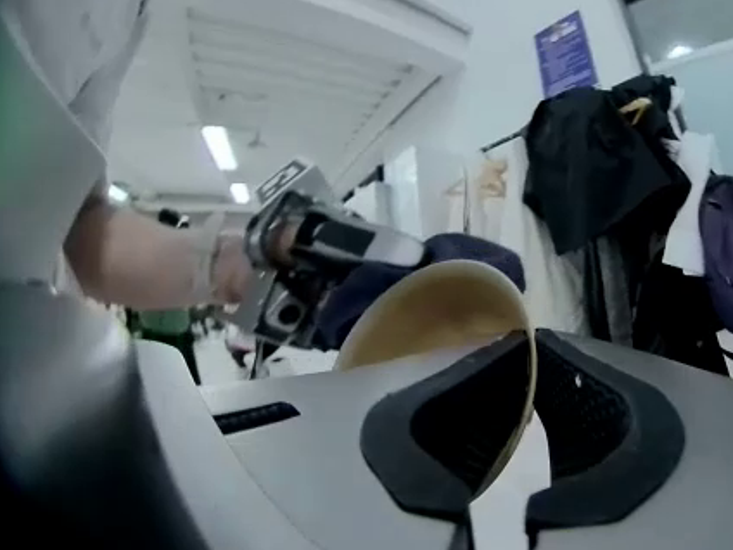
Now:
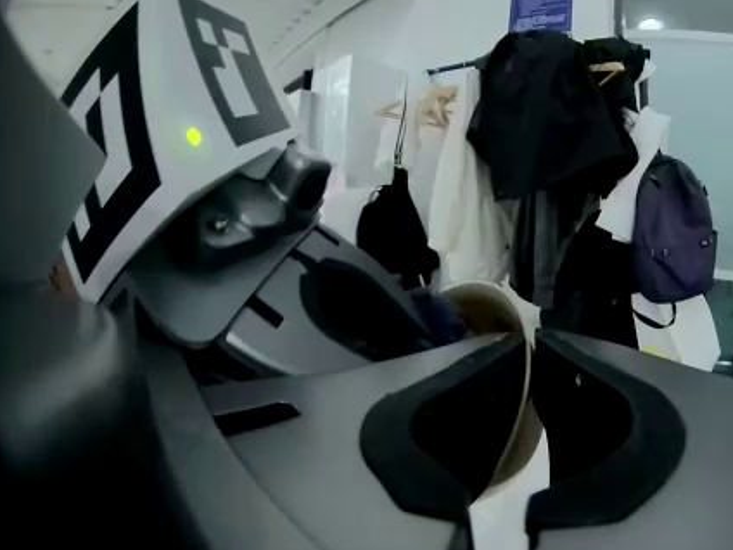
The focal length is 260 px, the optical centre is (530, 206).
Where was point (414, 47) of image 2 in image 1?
[466, 131]
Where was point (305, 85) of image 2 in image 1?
[378, 178]
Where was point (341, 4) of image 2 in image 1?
[397, 105]
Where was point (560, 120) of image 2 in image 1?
[603, 166]
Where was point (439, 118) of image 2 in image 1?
[500, 189]
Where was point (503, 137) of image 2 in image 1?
[555, 194]
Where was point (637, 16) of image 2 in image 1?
[660, 49]
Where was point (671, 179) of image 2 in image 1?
[732, 197]
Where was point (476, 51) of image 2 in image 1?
[520, 122]
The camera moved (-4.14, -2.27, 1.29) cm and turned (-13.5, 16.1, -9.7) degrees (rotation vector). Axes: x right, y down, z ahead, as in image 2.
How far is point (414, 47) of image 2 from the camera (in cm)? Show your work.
Match in image 1: (466, 131)
Lens distortion: too large to triangulate
Depth ≈ 128.0 cm
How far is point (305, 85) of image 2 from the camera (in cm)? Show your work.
Match in image 1: (378, 178)
Lens distortion: too large to triangulate
Depth ≈ 190.5 cm
